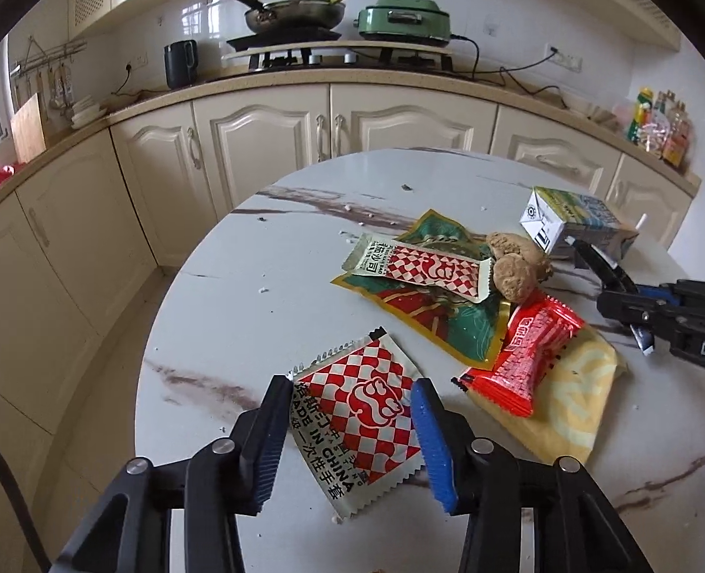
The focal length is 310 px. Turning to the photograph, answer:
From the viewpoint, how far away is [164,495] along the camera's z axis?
58 millimetres

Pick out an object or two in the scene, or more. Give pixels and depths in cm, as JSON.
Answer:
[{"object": "marble table", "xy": [231, 310], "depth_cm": 16.8}, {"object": "red-checkered packet", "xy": [364, 409], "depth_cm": 12.6}]

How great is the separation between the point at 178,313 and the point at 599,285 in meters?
0.30

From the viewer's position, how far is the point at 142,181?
962 mm

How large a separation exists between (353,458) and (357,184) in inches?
9.65

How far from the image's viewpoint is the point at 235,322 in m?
0.16

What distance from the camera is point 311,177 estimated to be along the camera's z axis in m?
0.30

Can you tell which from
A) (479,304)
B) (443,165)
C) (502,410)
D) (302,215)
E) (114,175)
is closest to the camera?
(502,410)

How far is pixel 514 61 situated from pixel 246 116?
1075mm

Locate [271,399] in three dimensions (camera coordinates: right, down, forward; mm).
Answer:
(-28, 38, 100)

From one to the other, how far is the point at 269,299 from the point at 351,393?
75mm

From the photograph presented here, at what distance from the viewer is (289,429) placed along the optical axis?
119 mm

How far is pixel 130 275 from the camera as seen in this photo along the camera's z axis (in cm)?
108.7

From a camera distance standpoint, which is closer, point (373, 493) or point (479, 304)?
point (373, 493)

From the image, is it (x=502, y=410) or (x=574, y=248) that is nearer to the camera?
(x=502, y=410)

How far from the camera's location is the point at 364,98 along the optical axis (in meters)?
0.70

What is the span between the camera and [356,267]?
0.19 metres

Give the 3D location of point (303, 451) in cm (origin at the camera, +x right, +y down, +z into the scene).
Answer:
(-2.0, 6.5, 11.3)
